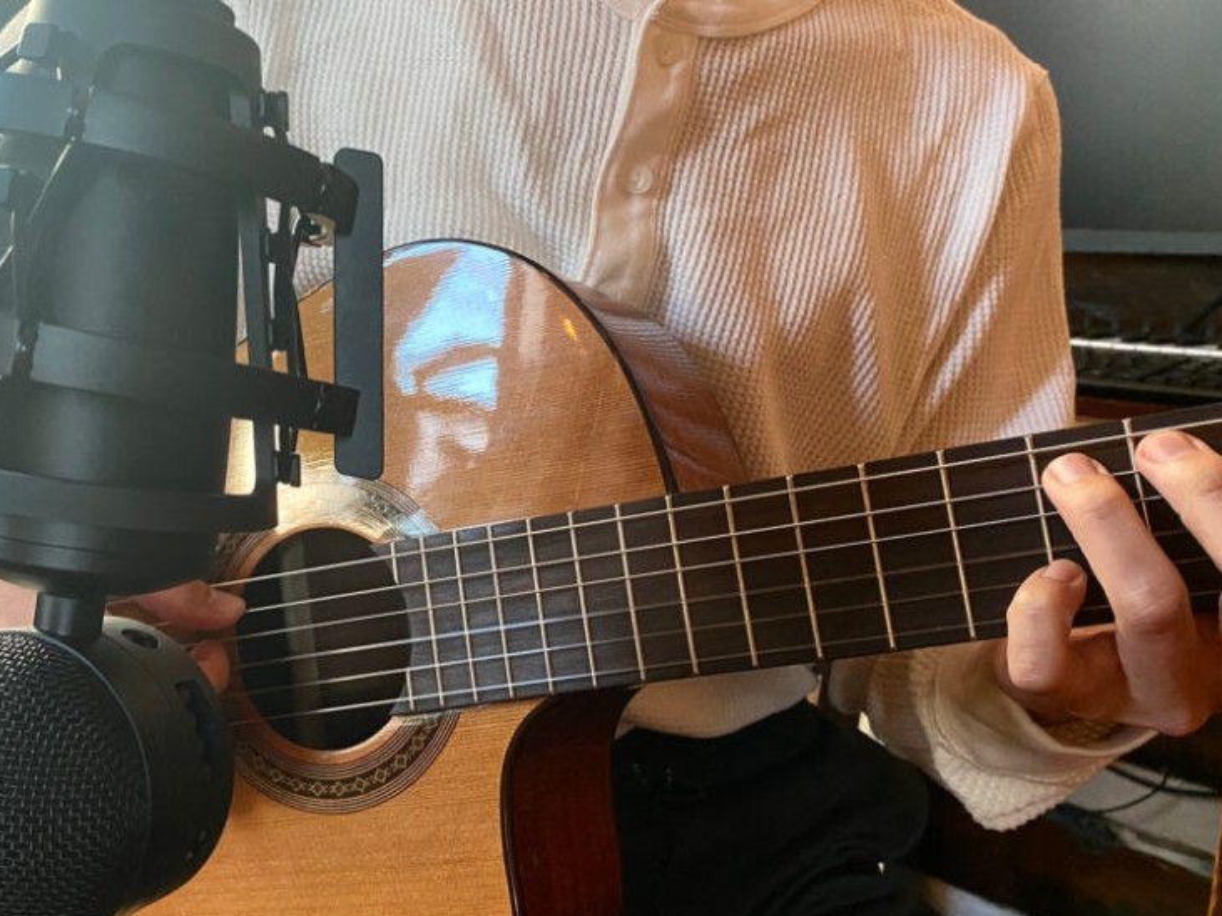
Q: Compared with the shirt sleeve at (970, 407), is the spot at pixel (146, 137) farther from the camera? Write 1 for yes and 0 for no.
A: 0
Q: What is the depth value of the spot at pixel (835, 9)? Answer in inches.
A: Around 24.3 inches
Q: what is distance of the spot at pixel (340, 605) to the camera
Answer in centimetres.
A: Around 64.2 centimetres
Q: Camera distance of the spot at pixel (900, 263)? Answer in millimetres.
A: Around 647 millimetres
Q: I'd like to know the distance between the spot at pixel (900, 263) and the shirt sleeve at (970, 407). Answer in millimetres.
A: Around 69 millimetres
